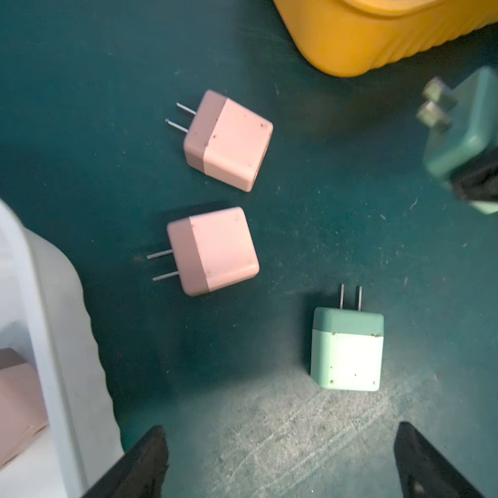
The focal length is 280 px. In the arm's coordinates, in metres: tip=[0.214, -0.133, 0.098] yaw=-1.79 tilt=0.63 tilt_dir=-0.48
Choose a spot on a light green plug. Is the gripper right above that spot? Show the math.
Light green plug: at (346, 349)
Going straight down, the gripper lands at: (256, 367)
Error right in the picture ≈ 0.051 m
Error up in the picture ≈ 0.012 m
Picture right, in the arm's axes = (cos(yaw), sin(yaw)) = (cos(-1.79), sin(-1.79)) = (-0.217, -0.976)
Picture up, in the arm's axes = (-sin(yaw), cos(yaw)) = (0.976, -0.217)
Move = error right * picture right + error up * picture up = 0.051 * (-0.217, -0.976) + 0.012 * (0.976, -0.217) = (0.001, -0.052) m
Target = tip + move = (0.214, -0.133) + (0.001, -0.052) = (0.215, -0.185) m
Distance to move = sqrt(0.001^2 + (-0.052)^2) = 0.052 m
Lined up (within 0.02 m)? 0.052 >= 0.02, so no
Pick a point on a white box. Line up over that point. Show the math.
White box: at (30, 258)
Going straight down, the gripper lands at: (256, 367)
Error right in the picture ≈ -0.094 m
Error up in the picture ≈ 0.054 m
Picture right, in the arm's axes = (cos(yaw), sin(yaw)) = (cos(-1.79), sin(-1.79)) = (-0.217, -0.976)
Picture up, in the arm's axes = (-sin(yaw), cos(yaw)) = (0.976, -0.217)
Move = error right * picture right + error up * picture up = -0.094 * (-0.217, -0.976) + 0.054 * (0.976, -0.217) = (0.073, 0.080) m
Target = tip + move = (0.214, -0.133) + (0.073, 0.080) = (0.287, -0.053) m
Distance to move = sqrt(0.073^2 + 0.080^2) = 0.108 m
Lined up before moving (within 0.02 m)? 0.108 >= 0.02, so no
